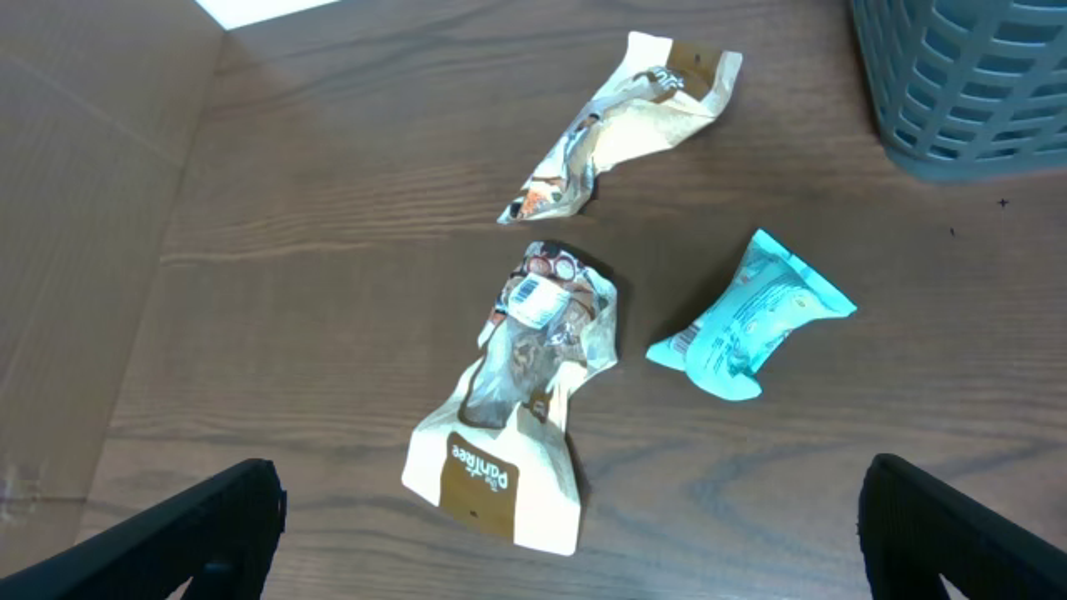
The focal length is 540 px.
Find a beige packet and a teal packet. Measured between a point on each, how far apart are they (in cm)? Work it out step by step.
Beige packet: at (487, 467), depth ≈ 37.8 cm
Teal packet: at (779, 294), depth ≈ 35.5 cm
Difference across the image ≈ 22.8 cm
Depth difference = 37.8 - 35.5 = 2.3 cm
Straight-line distance = √(difference across the image² + depth difference²) = √(22.8² + 2.3²) = 22.9 cm
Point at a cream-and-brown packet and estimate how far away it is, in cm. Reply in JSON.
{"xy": [661, 99], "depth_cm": 41.8}
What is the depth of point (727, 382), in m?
0.354
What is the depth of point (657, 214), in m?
0.447
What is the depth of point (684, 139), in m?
0.463
